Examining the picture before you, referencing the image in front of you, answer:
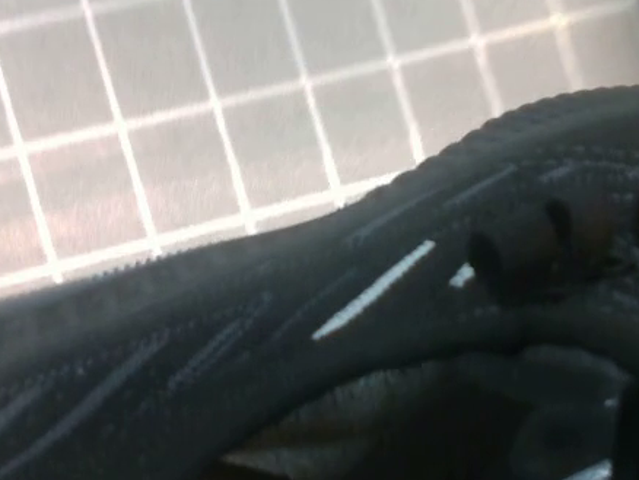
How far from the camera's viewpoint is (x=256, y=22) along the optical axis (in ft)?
1.250

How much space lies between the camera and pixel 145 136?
0.368m

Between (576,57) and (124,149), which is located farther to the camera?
(576,57)

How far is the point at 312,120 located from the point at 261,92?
0.96 inches

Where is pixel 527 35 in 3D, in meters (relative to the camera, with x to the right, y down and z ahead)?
(0.094, -0.092, 0.399)

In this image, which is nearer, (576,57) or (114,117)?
(114,117)

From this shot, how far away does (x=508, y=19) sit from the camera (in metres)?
0.399

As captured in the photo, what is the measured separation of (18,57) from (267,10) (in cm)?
10.4

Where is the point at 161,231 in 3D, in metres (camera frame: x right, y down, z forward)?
(-0.065, -0.003, 0.364)

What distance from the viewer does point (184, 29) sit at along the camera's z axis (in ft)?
1.233

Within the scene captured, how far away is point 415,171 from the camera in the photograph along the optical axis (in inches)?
13.54

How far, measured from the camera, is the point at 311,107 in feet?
1.247

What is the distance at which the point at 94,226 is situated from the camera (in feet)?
1.181

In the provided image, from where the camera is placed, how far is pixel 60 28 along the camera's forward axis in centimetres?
36.8

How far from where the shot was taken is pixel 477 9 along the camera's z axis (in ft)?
1.303

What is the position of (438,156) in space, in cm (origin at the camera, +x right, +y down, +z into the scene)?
(4.8, -3.3, 35.1)

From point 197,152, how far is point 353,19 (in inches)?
3.56

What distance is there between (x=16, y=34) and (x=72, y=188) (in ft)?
0.217

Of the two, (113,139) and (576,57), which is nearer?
(113,139)

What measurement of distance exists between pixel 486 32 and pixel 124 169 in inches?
6.70

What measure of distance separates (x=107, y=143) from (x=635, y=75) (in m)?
0.238
